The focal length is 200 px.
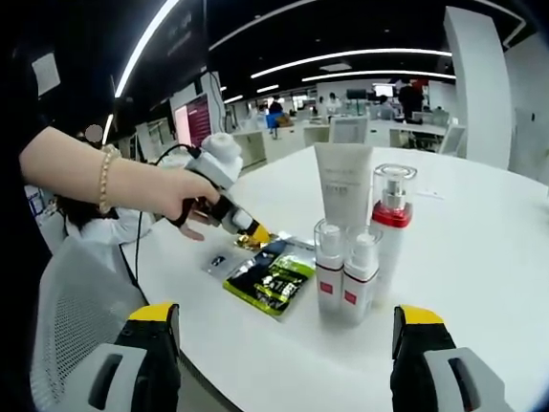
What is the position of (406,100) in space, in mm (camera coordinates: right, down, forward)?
(2690, -2217, 3100)

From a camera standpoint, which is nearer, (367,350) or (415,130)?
(367,350)

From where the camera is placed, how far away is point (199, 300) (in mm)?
269

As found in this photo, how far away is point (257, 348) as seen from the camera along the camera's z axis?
0.19 m

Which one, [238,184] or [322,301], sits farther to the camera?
[238,184]

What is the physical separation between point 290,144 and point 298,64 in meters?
3.35

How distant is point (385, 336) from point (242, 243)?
302 millimetres

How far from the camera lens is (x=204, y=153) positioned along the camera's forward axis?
27.6cm

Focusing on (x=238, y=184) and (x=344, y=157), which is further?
(x=238, y=184)

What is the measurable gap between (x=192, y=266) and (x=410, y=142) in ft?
10.69

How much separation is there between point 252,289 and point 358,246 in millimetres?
181

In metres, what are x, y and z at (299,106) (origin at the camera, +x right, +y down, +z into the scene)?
(0.687, -2.772, 5.097)

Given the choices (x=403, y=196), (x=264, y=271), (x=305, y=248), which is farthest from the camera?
(x=305, y=248)

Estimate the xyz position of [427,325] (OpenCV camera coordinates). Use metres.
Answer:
(0.070, 0.055, 0.061)

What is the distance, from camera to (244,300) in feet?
0.85

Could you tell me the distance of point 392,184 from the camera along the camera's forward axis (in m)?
0.15

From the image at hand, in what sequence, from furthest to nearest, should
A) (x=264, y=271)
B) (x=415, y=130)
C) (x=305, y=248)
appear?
(x=415, y=130) → (x=305, y=248) → (x=264, y=271)

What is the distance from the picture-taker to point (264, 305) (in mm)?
242

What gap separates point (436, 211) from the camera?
354 mm

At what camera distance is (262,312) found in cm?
23.7

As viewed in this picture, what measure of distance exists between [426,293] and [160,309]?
0.29 metres

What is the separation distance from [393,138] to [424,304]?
8.149 ft

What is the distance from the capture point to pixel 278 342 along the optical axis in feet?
0.63
